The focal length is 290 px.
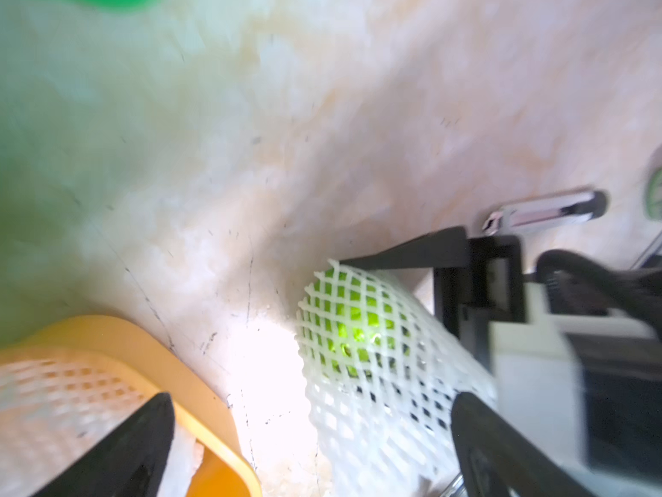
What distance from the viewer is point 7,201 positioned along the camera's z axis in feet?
0.462

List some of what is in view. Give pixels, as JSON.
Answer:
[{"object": "white foam net", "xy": [381, 362]}]

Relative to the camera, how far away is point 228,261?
19.0 cm

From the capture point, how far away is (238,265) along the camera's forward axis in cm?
19.3

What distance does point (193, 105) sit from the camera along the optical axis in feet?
0.552

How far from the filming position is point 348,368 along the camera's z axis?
15.4 cm

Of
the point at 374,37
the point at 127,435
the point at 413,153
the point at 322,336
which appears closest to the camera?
the point at 127,435

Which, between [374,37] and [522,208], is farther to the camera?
[522,208]

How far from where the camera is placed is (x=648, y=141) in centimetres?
34.9

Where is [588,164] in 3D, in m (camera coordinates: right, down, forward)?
(0.265, -0.082, 0.316)

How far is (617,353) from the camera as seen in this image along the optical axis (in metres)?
0.086

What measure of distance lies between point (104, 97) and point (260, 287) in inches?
5.45

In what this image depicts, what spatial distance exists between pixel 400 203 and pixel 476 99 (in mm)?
106

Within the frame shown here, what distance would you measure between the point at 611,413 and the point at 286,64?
213 mm

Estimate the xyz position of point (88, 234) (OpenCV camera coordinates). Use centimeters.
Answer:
(-14.0, -0.8, 15.7)

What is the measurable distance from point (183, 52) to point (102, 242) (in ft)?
0.375

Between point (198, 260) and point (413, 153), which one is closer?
point (198, 260)

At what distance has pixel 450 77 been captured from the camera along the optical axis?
0.236m
